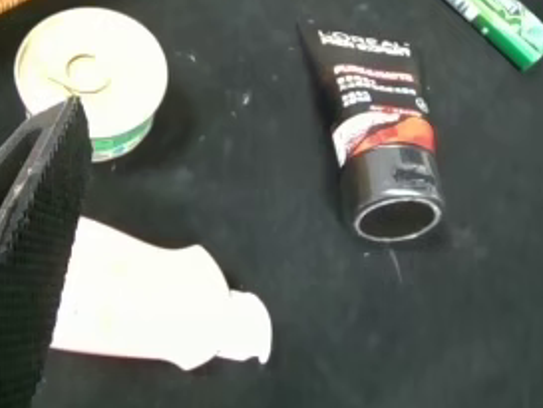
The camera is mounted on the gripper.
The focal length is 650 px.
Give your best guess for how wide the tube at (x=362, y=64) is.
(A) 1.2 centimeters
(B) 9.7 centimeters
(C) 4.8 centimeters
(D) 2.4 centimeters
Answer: C
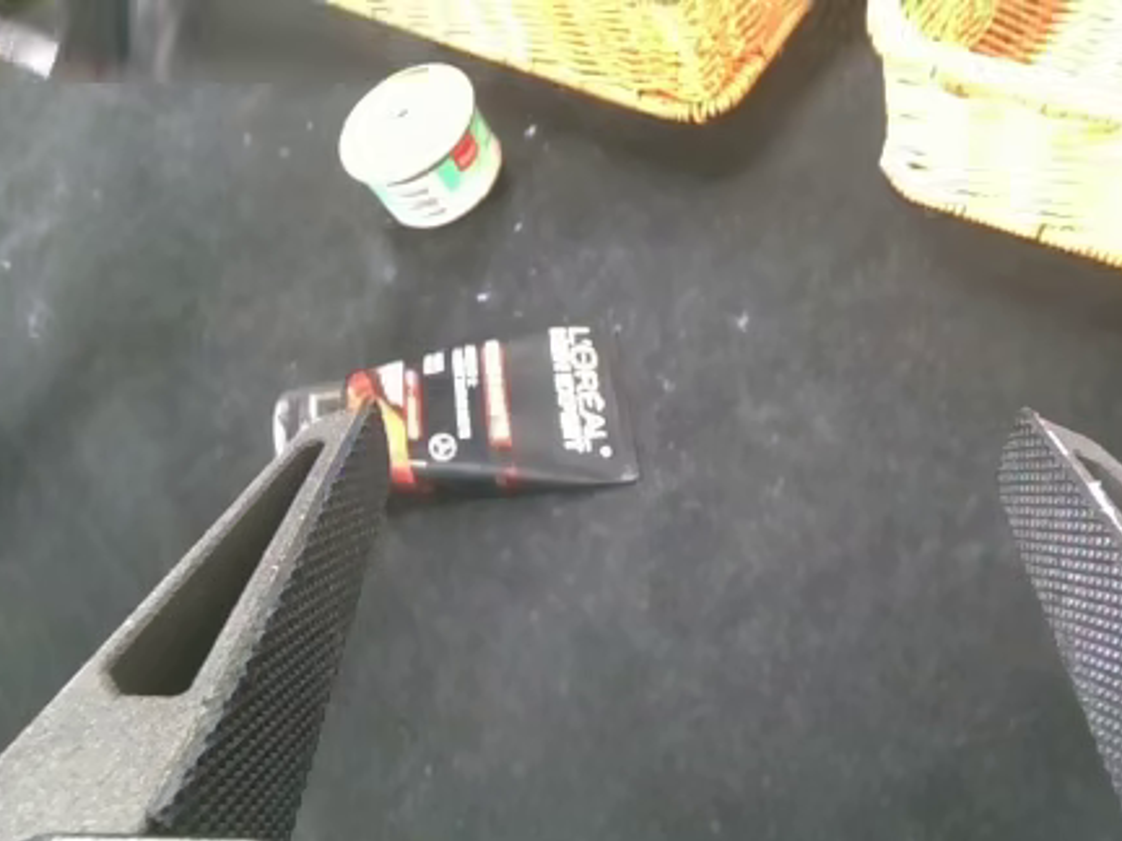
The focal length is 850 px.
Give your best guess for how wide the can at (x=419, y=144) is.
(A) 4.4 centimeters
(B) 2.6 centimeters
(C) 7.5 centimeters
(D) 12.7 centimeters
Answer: C
